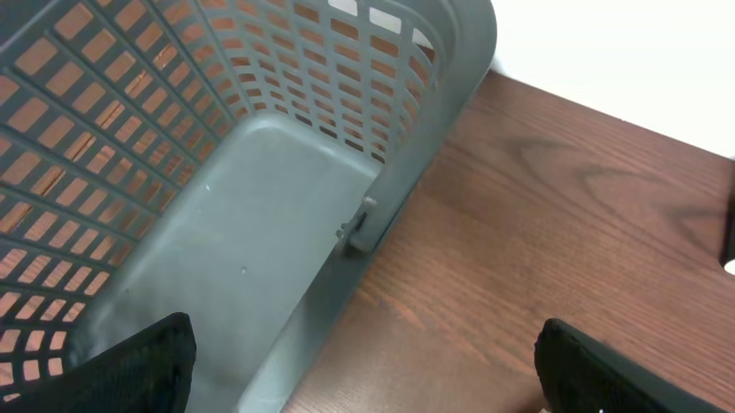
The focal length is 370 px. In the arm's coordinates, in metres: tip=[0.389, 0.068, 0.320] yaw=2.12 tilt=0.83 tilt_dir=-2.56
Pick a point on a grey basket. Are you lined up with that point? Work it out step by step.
Grey basket: at (261, 110)
Spot straight below the gripper: (377, 348)
Error right in the picture ≈ -0.144 m
Error up in the picture ≈ 0.271 m
Picture right, in the arm's axes = (cos(yaw), sin(yaw)) = (cos(2.12), sin(2.12)) = (-0.522, 0.853)
Picture up, in the arm's axes = (-sin(yaw), cos(yaw)) = (-0.853, -0.522)
Move = error right × picture right + error up × picture up = -0.144 × (-0.522, 0.853) + 0.271 × (-0.853, -0.522) = (-0.156, -0.264) m
Goal = tip + move = (0.389, 0.068) + (-0.156, -0.264) = (0.233, -0.196) m
Length of the move = √((-0.156)² + (-0.264)²) = 0.307 m
Lined up (within 0.02 m)? 0.307 ≥ 0.02, so no
